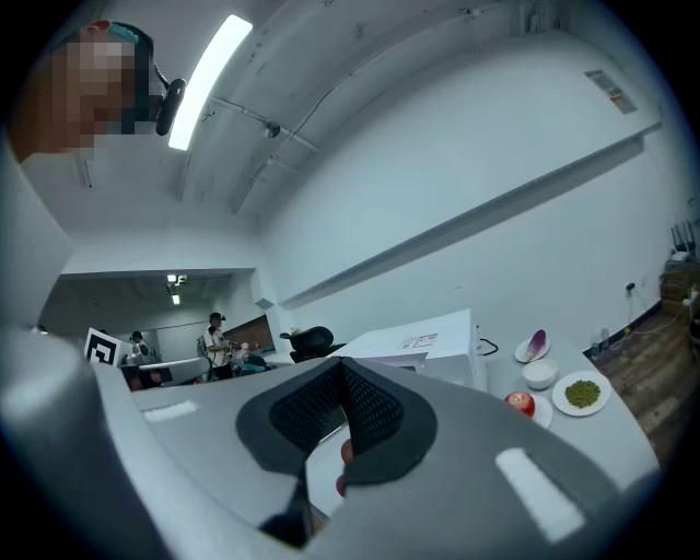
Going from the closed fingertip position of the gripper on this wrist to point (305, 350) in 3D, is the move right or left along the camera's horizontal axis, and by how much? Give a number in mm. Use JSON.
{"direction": "left", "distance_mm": 247}

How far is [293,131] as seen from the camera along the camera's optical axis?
138.4 centimetres

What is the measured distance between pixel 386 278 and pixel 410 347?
121.8 cm

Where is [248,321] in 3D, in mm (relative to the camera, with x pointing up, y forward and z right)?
(-1016, 3425, -2297)

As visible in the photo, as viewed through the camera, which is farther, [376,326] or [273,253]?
[273,253]

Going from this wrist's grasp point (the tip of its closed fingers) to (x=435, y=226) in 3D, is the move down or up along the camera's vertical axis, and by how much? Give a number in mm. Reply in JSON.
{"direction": "up", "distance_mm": 433}

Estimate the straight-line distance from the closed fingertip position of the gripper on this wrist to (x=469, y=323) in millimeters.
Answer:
386

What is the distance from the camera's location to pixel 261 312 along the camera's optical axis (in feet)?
9.769

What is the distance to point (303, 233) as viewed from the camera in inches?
78.84

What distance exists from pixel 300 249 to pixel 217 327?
208.5 cm

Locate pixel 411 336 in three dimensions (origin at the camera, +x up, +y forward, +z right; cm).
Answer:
(-16.3, 42.3, 17.5)

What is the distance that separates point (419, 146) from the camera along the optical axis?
1114 millimetres

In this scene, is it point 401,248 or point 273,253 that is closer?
point 401,248

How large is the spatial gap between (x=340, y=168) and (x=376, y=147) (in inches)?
17.82

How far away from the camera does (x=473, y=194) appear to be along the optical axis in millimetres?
938

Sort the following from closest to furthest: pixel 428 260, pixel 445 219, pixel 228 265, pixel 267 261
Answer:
1. pixel 445 219
2. pixel 428 260
3. pixel 228 265
4. pixel 267 261

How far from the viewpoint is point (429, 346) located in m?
0.313

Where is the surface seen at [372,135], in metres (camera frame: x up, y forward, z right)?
(1.432, 1.352, 0.244)

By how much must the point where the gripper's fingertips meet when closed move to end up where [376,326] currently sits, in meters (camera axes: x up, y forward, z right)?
(-0.449, 1.519, 0.298)

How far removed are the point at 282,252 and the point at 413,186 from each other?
189.5 centimetres

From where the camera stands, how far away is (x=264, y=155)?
1.769m

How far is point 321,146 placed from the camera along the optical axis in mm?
1762

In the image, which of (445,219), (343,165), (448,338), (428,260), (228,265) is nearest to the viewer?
(448,338)

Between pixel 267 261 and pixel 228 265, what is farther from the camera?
pixel 267 261

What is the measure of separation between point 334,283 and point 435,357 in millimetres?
1708

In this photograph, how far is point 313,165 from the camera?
1.857 metres

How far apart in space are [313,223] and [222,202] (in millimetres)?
1835
